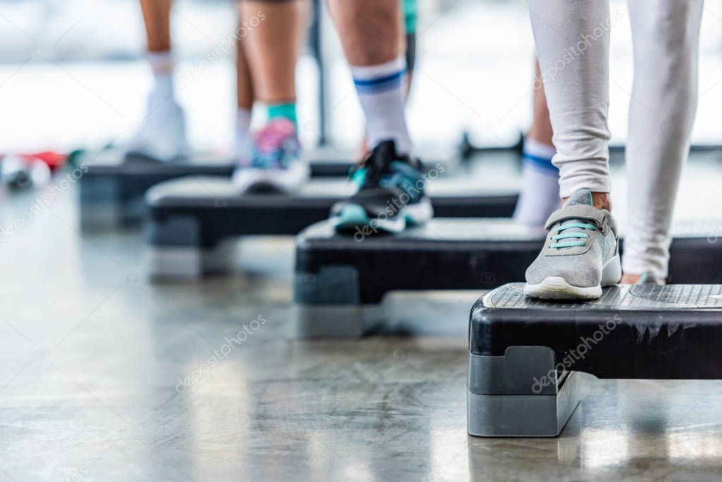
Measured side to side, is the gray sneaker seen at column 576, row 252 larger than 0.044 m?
Yes

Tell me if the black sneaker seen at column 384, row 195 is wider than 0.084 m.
Yes

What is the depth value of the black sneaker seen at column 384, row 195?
Approximately 2.03 m

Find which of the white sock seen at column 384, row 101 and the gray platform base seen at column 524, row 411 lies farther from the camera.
The white sock

